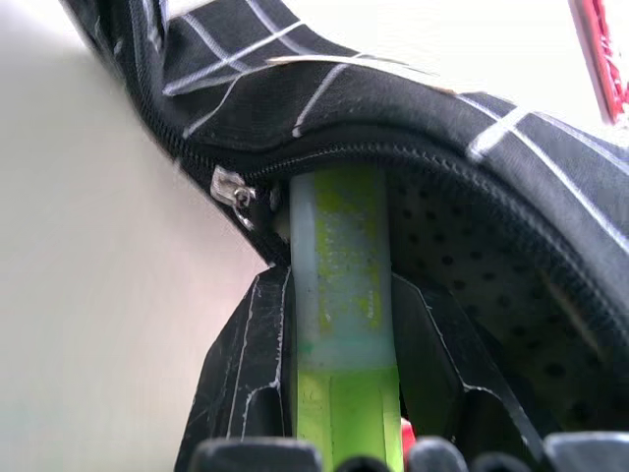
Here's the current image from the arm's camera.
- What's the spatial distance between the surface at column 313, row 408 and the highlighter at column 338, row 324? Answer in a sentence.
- It's about 2.0 centimeters.
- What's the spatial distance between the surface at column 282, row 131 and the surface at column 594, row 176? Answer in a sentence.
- It's about 6.1 centimeters.
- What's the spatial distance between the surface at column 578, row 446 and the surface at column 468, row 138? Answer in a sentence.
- It's about 4.6 centimeters.
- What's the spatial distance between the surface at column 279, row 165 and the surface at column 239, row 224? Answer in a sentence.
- It's about 2.0 centimeters.
